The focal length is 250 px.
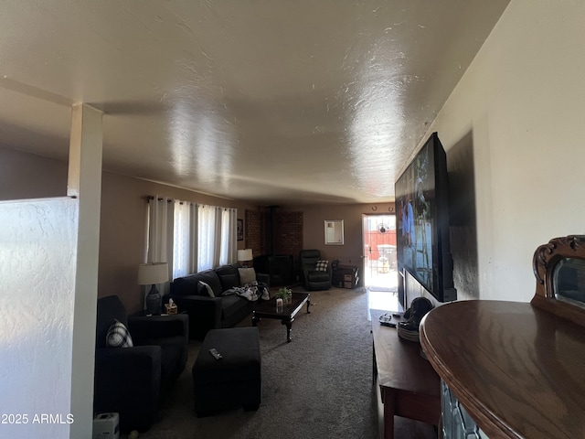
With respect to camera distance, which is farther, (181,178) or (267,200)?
(267,200)

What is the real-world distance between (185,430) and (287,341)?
5.46ft

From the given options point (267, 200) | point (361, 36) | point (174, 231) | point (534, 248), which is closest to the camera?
point (534, 248)

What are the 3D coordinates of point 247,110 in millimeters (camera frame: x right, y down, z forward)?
(-276, -666, 1521)

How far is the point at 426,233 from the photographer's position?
49.1 inches

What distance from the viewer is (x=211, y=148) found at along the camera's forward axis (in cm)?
221

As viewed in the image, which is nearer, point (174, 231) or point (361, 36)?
point (361, 36)

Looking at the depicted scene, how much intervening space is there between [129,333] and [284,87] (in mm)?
2688

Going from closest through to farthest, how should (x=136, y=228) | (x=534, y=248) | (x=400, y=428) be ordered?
(x=534, y=248), (x=400, y=428), (x=136, y=228)

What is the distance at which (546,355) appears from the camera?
367mm

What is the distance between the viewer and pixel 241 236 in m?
6.38

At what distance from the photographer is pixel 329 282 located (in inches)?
248

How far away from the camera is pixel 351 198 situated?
5984mm

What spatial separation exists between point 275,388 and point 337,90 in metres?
2.57

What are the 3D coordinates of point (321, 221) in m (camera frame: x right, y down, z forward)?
(0.84, 0.07, 7.29)

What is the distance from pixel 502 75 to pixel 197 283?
4.07m

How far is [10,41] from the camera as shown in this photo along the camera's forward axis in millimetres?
977

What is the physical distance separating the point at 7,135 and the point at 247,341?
260cm

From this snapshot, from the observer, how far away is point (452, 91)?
1.30 m

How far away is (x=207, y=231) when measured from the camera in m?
5.04

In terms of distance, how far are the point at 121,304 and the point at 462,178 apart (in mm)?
3206

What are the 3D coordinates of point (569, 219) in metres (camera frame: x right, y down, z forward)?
(0.66, 0.00, 0.60)

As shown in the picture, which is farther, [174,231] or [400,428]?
[174,231]
